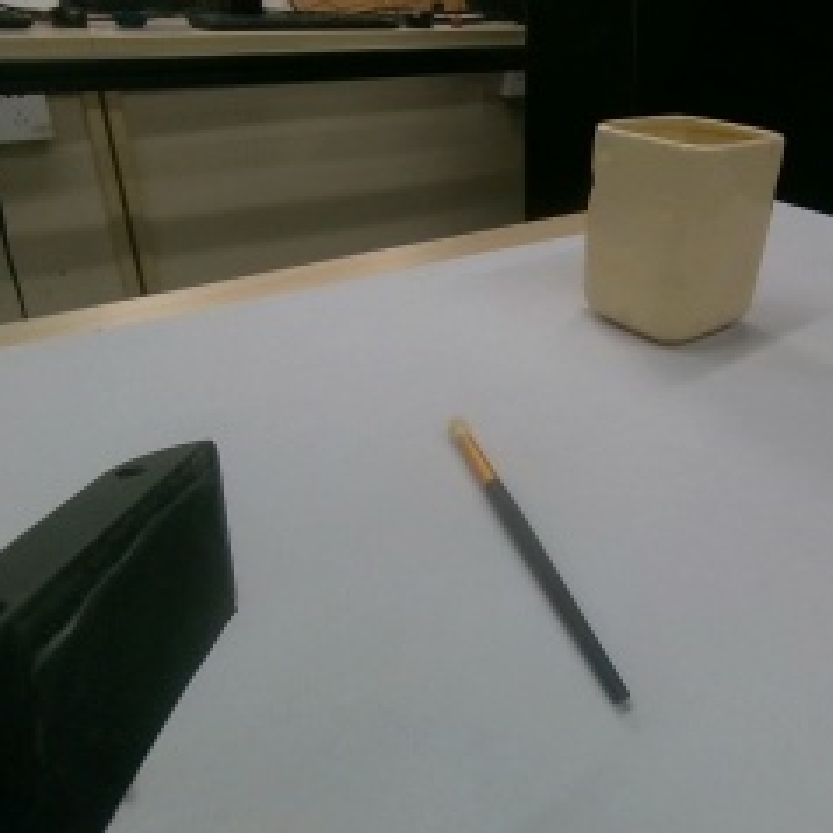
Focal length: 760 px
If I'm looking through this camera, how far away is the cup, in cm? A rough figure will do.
about 38 centimetres
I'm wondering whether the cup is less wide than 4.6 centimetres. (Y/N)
N
